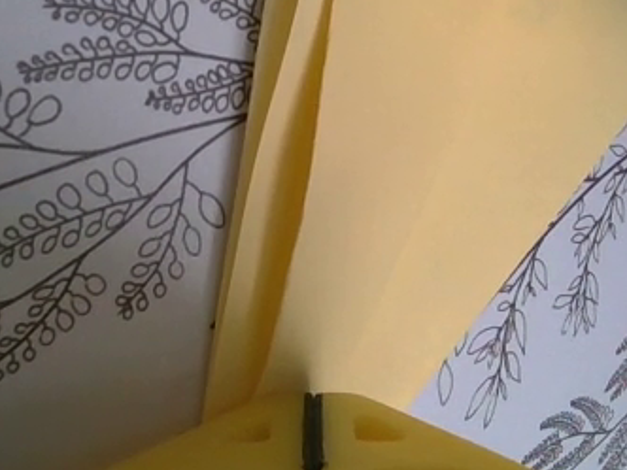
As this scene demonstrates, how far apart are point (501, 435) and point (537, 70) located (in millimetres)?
62

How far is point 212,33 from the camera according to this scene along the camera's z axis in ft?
0.258

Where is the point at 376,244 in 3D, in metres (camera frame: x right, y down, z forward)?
(0.008, 0.001, 0.099)

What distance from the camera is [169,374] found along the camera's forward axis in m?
0.085

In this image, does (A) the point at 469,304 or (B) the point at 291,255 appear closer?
(B) the point at 291,255

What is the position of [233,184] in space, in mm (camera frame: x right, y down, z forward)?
(-9, -6, 85)

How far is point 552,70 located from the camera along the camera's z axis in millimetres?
117

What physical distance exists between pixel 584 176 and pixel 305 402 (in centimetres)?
7.1

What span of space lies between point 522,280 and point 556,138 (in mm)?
24

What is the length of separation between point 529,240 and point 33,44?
0.086 meters

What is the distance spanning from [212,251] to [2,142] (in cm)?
2.7

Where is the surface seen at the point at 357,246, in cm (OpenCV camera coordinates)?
(0.6, 0.1, 9.7)

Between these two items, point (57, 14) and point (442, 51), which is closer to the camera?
point (57, 14)

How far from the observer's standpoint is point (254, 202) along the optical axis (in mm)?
86

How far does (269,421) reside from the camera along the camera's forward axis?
0.275 ft

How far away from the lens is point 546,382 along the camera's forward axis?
0.446 feet

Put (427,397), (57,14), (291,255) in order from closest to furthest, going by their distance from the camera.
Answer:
(57,14) → (291,255) → (427,397)

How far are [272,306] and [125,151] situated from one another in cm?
2.7

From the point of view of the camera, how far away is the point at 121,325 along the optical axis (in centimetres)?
8.0

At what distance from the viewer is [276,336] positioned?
92mm

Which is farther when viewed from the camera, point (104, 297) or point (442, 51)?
point (442, 51)

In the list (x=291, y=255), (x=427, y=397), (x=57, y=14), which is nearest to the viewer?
(x=57, y=14)

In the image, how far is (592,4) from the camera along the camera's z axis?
4.73 inches
